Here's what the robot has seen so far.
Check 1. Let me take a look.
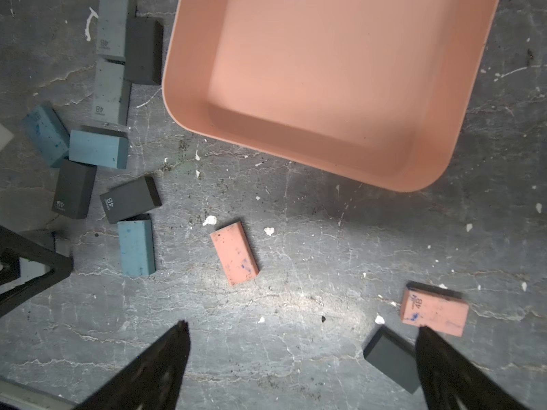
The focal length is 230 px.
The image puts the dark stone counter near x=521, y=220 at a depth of 17.6 centimeters.
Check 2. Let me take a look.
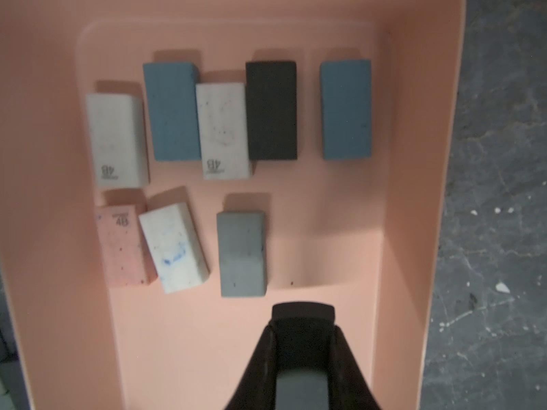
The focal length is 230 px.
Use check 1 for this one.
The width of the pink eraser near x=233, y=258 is 2.7 centimeters.
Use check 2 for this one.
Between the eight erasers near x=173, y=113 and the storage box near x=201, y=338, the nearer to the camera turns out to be the eight erasers.
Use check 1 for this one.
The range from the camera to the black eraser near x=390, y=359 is 18.1 centimeters.
